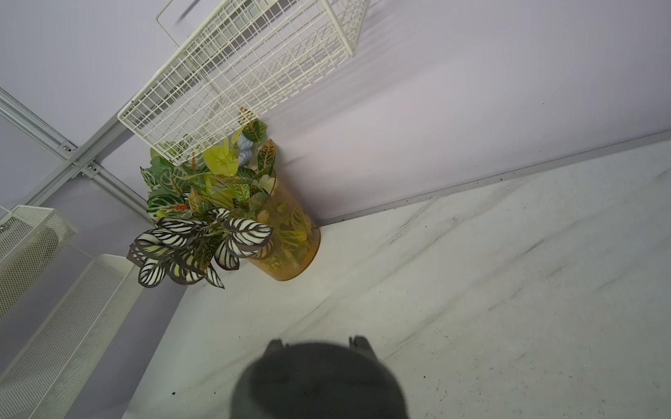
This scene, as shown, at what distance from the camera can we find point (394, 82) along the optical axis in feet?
1.305

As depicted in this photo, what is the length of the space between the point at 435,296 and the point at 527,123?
26.7 cm

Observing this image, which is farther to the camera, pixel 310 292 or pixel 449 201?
pixel 310 292

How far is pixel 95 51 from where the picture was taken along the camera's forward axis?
16.89 inches

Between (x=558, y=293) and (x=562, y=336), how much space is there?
0.044 metres

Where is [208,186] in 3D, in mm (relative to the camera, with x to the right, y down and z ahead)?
(-224, -38, 468)

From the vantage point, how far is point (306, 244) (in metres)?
0.562

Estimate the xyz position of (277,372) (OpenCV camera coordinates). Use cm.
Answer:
(-1.6, 4.2, 7.8)

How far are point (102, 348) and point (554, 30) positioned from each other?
33.47 inches

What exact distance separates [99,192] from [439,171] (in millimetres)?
806

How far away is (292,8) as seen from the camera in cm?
34.0

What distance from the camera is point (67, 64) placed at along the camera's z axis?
457 mm

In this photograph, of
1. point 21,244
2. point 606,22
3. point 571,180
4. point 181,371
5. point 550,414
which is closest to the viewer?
point 550,414

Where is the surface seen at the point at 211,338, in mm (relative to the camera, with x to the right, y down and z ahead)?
(-269, 257, 589)

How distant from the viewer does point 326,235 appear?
0.591 m

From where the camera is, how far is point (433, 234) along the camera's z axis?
45.9 centimetres

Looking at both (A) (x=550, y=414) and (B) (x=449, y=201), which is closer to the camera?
(A) (x=550, y=414)

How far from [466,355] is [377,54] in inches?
14.53

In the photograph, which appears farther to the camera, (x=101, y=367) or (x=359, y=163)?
(x=101, y=367)

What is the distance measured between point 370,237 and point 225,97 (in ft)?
1.104

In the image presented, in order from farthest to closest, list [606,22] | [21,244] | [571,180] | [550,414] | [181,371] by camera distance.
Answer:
[181,371] → [21,244] → [571,180] → [606,22] → [550,414]

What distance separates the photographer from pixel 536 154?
449 mm

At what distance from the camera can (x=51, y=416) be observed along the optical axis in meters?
0.434
